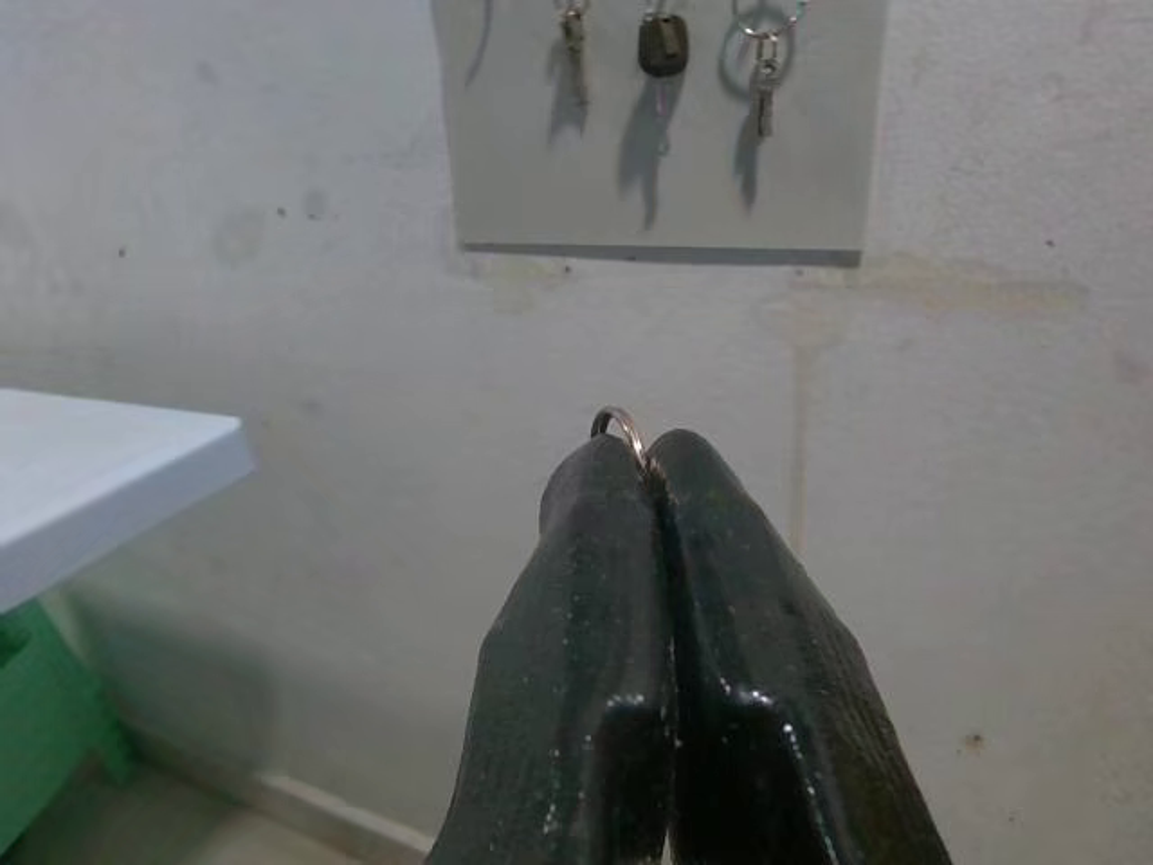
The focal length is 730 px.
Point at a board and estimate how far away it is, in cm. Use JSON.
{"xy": [662, 179], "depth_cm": 48.5}
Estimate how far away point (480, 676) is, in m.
0.06
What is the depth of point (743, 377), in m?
0.52
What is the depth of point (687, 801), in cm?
6.2
